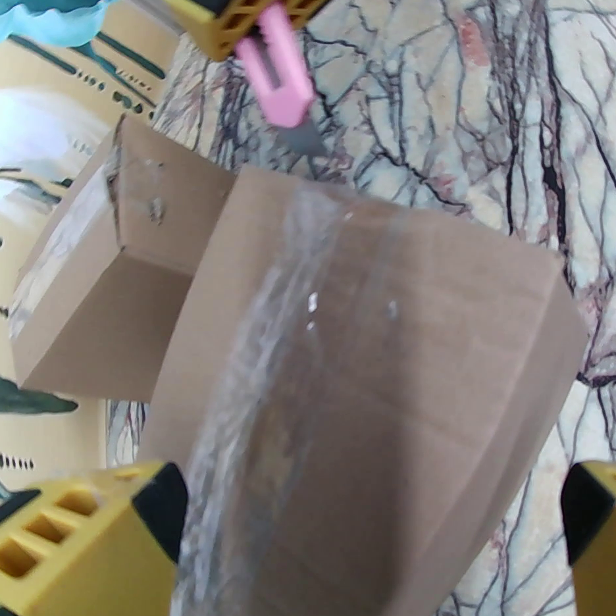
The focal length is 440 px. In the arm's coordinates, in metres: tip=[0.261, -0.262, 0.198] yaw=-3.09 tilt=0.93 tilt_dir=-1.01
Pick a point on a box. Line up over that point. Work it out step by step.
Box: pixel (361, 379)
Where the gripper would land: (396, 466)
Gap right in the image: about -0.010 m
Gap up in the image: about 0.025 m
Image right, in the arm's axes = (cos(yaw), sin(yaw)) = (cos(-3.09), sin(-3.09)) = (-0.999, -0.052)
Image up, in the arm's axes = (-sin(yaw), cos(yaw)) = (0.052, -0.999)
Move = gap right * image right + gap up * image up = -0.010 * (-0.999, -0.052) + 0.025 * (0.052, -0.999) = (0.011, -0.024) m
New position = tip + move = (0.261, -0.262) + (0.011, -0.024) = (0.272, -0.286) m
Length of the move = sqrt(0.011^2 + (-0.024)^2) = 0.026 m
Lined up before moving (within 0.02 m)? 0.026 >= 0.02, so no
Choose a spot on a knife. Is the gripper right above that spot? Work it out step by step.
Knife: pixel (278, 83)
Where the gripper would land: (396, 466)
Gap right in the image: about -0.041 m
Gap up in the image: about 0.136 m
Image right, in the arm's axes = (cos(yaw), sin(yaw)) = (cos(-3.09), sin(-3.09)) = (-0.999, -0.052)
Image up, in the arm's axes = (-sin(yaw), cos(yaw)) = (0.052, -0.999)
Move = gap right * image right + gap up * image up = -0.041 * (-0.999, -0.052) + 0.136 * (0.052, -0.999) = (0.048, -0.134) m
New position = tip + move = (0.261, -0.262) + (0.048, -0.134) = (0.309, -0.396) m
Length of the move = sqrt(0.048^2 + (-0.134)^2) = 0.142 m
Lined up (within 0.02 m)? 0.142 >= 0.02, so no
